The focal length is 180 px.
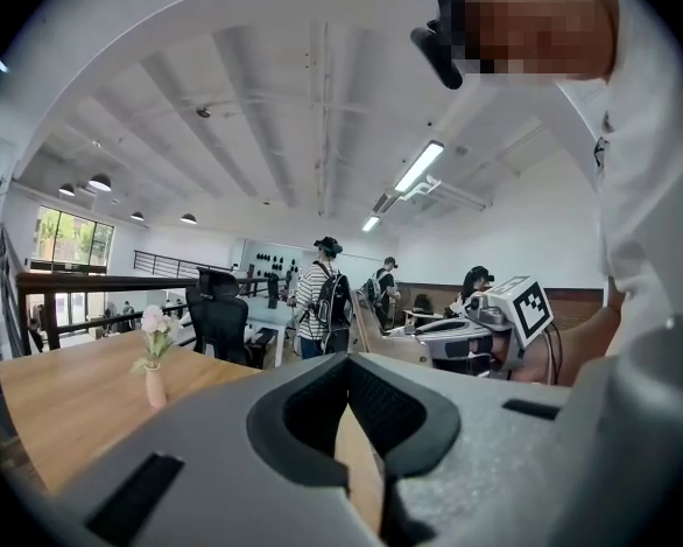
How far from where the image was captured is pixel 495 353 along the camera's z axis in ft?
0.497

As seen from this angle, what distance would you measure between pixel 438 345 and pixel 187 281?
5.249ft

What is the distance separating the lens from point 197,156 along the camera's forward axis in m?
3.101

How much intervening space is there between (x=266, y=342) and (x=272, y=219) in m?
5.132

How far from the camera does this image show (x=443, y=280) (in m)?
3.586

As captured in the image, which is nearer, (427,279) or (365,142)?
(365,142)

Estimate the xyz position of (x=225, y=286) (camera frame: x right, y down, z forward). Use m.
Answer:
(-0.721, 0.083, 0.984)

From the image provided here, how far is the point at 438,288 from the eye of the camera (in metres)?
3.738

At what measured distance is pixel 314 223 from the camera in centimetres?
567.4

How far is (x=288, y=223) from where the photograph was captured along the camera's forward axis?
5603mm

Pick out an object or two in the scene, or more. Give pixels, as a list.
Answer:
- vase [154, 376]

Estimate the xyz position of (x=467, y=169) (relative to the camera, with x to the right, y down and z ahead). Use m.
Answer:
(2.038, -1.661, 2.223)

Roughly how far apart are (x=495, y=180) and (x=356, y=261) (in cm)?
423.7

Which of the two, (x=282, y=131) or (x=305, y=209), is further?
(x=305, y=209)

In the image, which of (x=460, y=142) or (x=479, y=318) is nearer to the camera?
(x=479, y=318)

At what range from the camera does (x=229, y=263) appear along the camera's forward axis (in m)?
5.292

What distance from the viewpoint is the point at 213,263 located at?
5170 millimetres

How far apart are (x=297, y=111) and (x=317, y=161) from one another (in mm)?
1080
